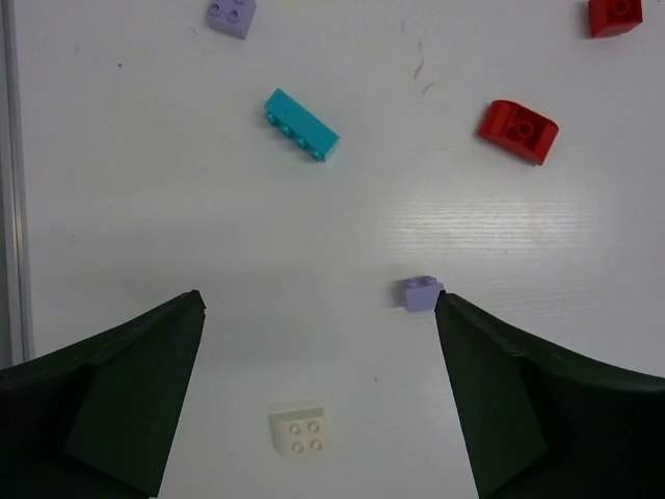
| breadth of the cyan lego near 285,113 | 2.5 centimetres. |
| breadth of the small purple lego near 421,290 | 3.2 centimetres. |
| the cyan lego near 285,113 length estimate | 6.5 centimetres. |
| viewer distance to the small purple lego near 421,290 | 33.1 centimetres. |
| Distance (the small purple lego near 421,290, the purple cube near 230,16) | 27.6 centimetres. |
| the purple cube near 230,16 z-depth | 33.4 centimetres. |
